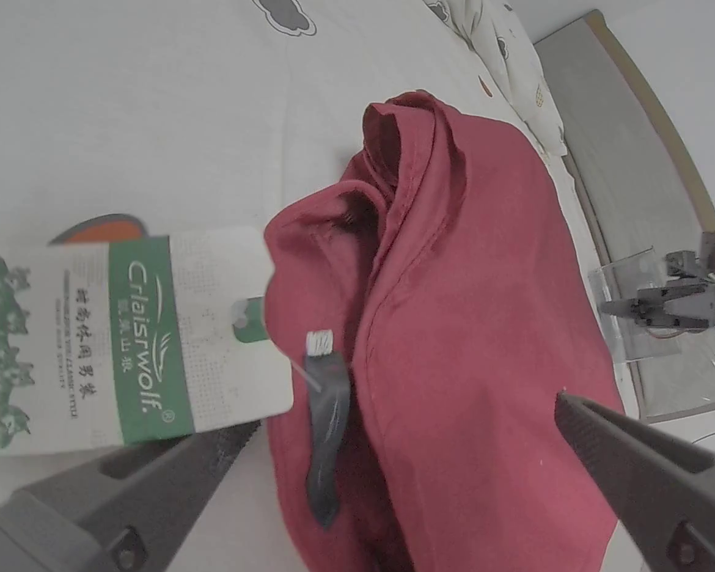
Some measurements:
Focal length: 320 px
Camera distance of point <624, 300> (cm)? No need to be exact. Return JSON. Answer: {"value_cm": 32}
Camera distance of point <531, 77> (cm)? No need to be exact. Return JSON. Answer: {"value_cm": 48}
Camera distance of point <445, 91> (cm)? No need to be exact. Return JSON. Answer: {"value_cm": 29}
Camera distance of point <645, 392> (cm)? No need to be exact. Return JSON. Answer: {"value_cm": 71}
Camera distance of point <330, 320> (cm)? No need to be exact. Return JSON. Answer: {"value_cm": 10}
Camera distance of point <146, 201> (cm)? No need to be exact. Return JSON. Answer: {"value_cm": 9}
